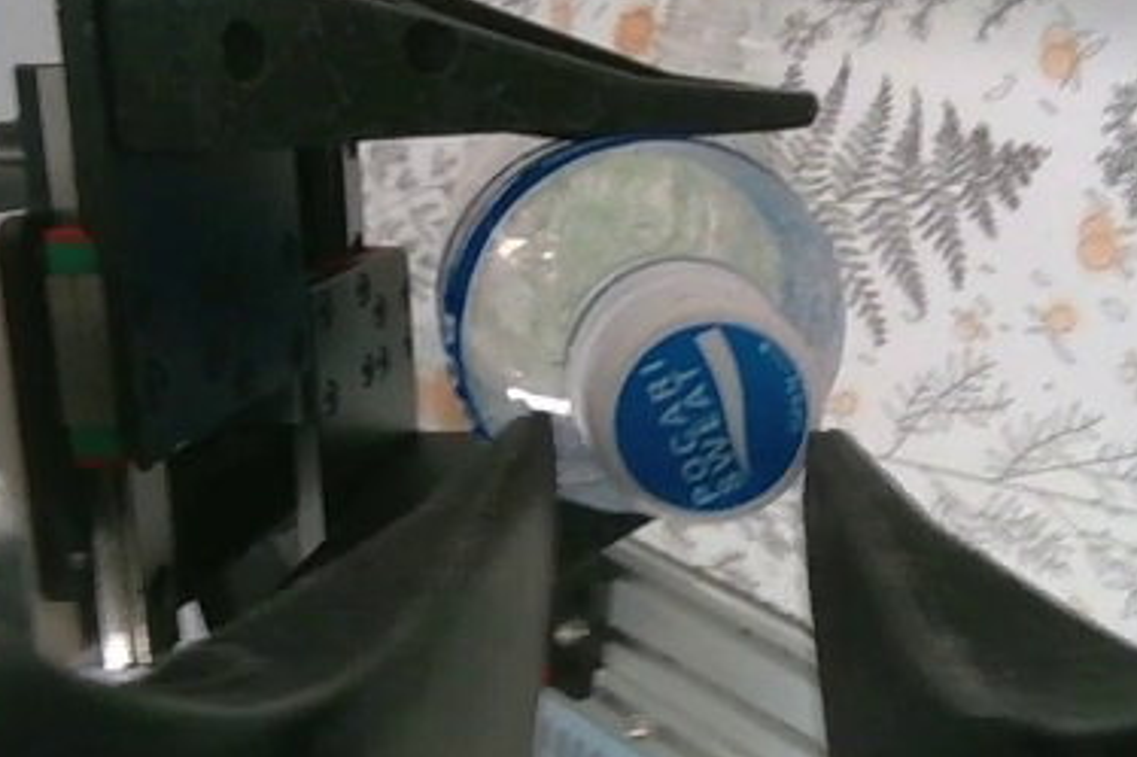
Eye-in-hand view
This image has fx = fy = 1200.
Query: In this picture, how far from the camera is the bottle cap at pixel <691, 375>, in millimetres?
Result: 143
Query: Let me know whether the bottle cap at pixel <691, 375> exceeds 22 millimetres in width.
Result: yes
